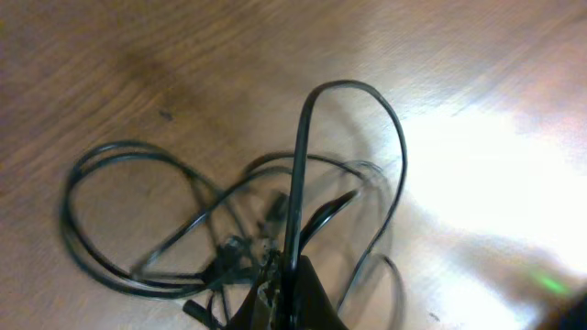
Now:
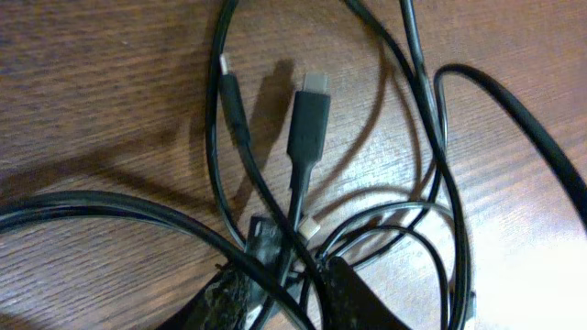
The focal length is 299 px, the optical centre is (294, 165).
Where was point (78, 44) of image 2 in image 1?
[168, 182]
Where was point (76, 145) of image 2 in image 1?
[181, 220]
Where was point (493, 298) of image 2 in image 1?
[462, 220]
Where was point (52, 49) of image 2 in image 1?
[161, 189]
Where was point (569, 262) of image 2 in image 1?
[529, 174]
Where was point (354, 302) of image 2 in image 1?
on the gripper
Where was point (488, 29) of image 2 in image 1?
[366, 70]
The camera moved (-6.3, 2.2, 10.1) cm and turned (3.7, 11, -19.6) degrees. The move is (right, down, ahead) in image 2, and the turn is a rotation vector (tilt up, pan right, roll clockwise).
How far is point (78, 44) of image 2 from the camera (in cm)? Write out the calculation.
Same point in image 1: (168, 182)
Lens distortion: small
With the camera's turn undone = (168, 182) rotated by (-3.7, -11, 19.6) degrees = (93, 145)
Shift in y = 145 - 44 = 101 px
Pixels from centre = 145 - 165 = -20 px
Depth = (focal length · move down - pixels from centre · move ahead) / shift = (299 · 2.2 - (-20) · 10.1) / 101 = (657.8 - (-202)) / 101 = 859.8 / 101 = 8.5 cm
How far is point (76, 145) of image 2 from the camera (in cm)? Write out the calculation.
Same point in image 1: (181, 220)
Lens distortion: small
With the camera's turn undone = (181, 220) rotated by (-3.7, -11, 19.6) degrees = (91, 190)
Shift in y = 190 - 145 = 45 px
Pixels from centre = 190 - 165 = 25 px
Depth = (focal length · move down - pixels from centre · move ahead) / shift = (299 · 2.2 - 25 · 10.1) / 45 = (657.8 - 252.5) / 45 = 405.3 / 45 = 9.0 cm
